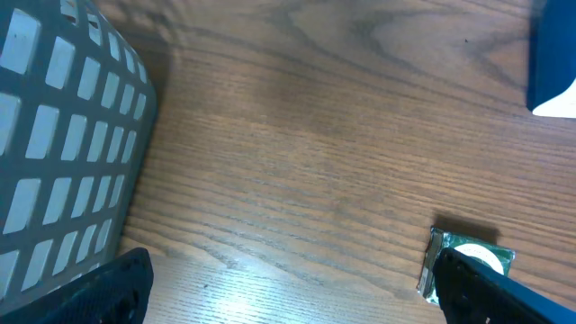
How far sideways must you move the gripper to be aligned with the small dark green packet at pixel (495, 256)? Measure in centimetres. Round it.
17 centimetres right
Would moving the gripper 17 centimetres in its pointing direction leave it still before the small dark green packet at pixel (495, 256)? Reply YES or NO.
NO
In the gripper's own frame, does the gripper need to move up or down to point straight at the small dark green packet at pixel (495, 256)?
down
